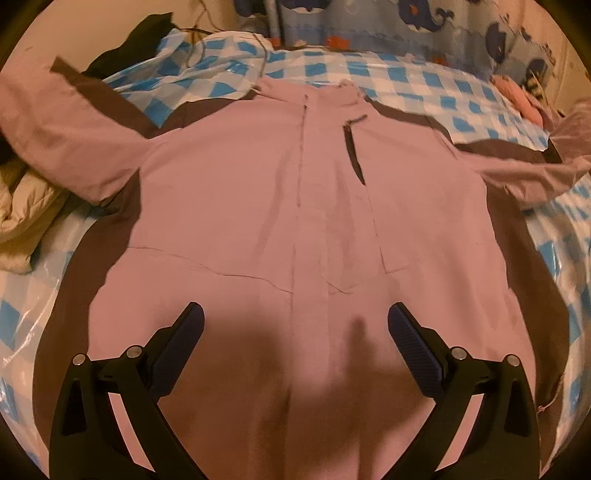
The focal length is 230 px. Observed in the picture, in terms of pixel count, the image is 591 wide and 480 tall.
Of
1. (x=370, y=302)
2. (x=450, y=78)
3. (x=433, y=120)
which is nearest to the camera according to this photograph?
(x=370, y=302)

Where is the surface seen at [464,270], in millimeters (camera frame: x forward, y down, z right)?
(149, 24, 142)

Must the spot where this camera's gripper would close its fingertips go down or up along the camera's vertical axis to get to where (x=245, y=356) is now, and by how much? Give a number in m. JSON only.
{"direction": "down", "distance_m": 0.039}

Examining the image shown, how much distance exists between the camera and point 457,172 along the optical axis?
0.227 m

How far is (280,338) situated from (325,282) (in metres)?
0.051

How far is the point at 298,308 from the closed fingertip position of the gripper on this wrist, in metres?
0.023

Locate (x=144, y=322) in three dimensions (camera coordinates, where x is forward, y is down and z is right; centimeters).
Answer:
(13.7, 6.1, -11.2)

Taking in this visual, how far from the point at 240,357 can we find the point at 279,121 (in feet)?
0.978

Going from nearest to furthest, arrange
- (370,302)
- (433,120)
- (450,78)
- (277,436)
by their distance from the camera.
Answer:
(277,436), (370,302), (433,120), (450,78)

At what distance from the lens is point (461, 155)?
0.828 feet

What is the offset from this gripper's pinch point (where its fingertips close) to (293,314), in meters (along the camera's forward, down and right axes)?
(0.018, 0.015, 0.000)

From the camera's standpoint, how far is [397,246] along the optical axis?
6.72 inches

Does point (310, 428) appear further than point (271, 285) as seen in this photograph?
No

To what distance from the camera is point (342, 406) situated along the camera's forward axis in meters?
0.110

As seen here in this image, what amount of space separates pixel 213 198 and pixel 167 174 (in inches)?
3.15

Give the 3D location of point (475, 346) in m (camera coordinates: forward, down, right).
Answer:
(0.115, 0.078, 0.135)

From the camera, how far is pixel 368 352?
0.129m

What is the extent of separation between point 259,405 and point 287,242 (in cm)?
12.4

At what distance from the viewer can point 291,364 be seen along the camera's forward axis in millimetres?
129

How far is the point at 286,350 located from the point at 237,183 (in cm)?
16.4

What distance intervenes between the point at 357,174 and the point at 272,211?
0.104 m

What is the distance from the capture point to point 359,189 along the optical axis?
217 millimetres

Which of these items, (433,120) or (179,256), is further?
(433,120)

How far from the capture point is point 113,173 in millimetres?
194

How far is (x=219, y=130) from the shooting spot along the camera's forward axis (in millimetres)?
274

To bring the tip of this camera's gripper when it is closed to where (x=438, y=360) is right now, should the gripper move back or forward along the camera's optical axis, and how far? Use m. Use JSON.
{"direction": "back", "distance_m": 0.070}

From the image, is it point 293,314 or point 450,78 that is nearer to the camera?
point 293,314
